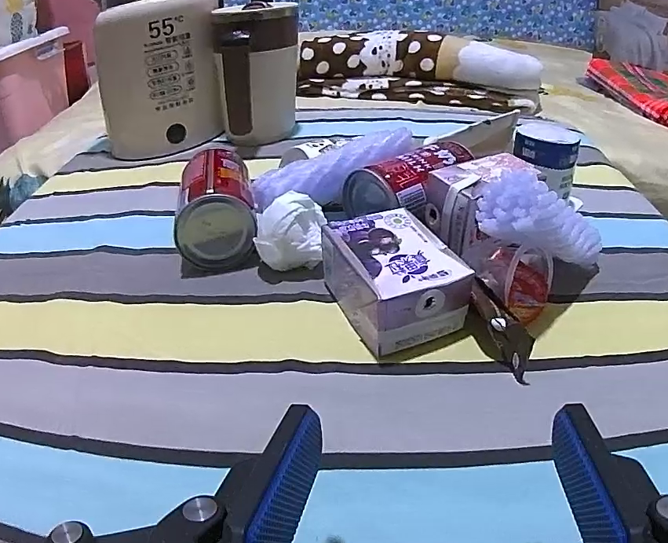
Q1. distance camera pixel (489, 267)
(Unit: centimetres) Leave out the unit.
A1. 22.2

Q2. So how far away from us is pixel (487, 334) in this picture in centimetres? Leave out the unit.
A2. 23.2

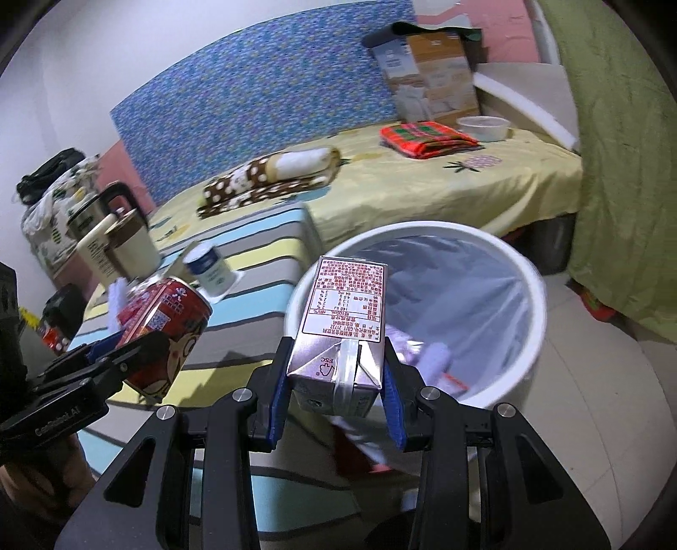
Q3. distance camera pixel (135, 117)
(Unit: centimetres) Leave out the unit.
A3. 102.0

Q4. So how far away from us is pixel (165, 107) in this picture in centimetres? Leave out the unit.
A4. 104.0

